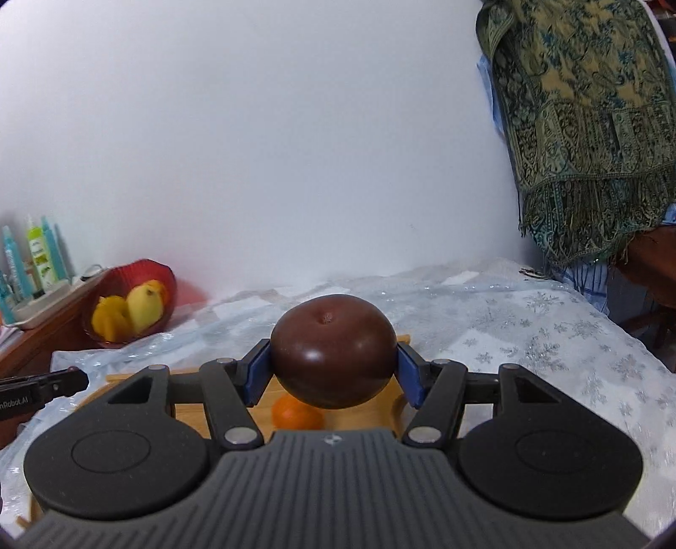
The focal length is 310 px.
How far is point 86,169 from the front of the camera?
1.825 ft

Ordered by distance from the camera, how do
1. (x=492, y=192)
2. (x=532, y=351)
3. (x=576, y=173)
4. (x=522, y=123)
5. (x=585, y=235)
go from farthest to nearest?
(x=492, y=192)
(x=522, y=123)
(x=585, y=235)
(x=576, y=173)
(x=532, y=351)

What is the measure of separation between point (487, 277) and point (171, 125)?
0.650 m

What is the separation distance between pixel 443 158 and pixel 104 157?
0.734m

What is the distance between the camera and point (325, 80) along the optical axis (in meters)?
0.496

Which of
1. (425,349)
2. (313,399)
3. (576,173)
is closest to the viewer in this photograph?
(313,399)

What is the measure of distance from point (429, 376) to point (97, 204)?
0.800 meters

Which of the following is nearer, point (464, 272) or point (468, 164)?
point (464, 272)

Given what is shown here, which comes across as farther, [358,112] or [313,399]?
[358,112]

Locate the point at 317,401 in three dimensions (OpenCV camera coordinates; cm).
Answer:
(-0.7, 5.2, 11.8)

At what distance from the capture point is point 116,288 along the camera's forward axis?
550 mm

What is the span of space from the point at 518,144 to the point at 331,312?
54.7 cm

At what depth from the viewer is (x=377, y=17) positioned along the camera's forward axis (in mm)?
443

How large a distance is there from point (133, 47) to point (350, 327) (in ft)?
2.513

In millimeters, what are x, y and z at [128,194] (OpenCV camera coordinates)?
(-463, -170, 579)

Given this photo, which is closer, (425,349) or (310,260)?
(425,349)

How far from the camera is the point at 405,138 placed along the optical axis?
0.528 m

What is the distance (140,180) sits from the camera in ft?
1.864

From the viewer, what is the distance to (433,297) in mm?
422

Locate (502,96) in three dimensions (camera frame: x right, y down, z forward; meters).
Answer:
(0.305, -0.316, 0.450)

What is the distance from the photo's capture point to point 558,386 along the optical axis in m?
0.208

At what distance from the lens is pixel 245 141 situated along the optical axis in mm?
541

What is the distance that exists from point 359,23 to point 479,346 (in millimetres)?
568
